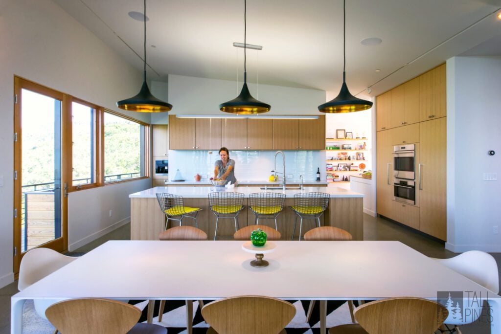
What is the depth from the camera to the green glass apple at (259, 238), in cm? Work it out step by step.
Edge pixels: (259, 228), (259, 247)
Real span across the view ≈ 12.0 cm
Apparent span = 247 − 228 = 19 px
Focal length ≈ 270 px
Distance from the camera = focal length × real span / apparent span = 270 × 12.0 / 19 = 170.5 cm
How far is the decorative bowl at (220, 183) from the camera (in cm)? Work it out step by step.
Edge pixels: (211, 183), (227, 183)
Real span across the view ≈ 24.7 cm
Apparent span = 227 − 211 = 16 px
Distance from the camera = focal length × real span / apparent span = 270 × 24.7 / 16 = 416.8 cm
